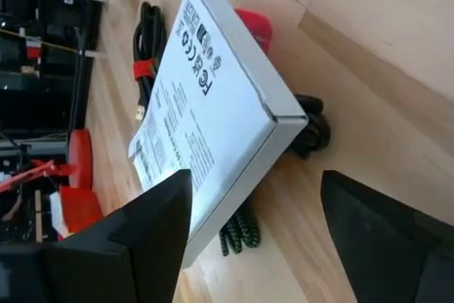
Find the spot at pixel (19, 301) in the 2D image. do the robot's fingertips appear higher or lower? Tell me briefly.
In the 2D image, the robot's fingertips appear higher than the spot at pixel (19, 301).
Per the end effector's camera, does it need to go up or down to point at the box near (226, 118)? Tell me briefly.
Up, toward the box.
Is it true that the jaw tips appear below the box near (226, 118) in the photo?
Yes.
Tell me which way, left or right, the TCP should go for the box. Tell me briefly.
That's left.
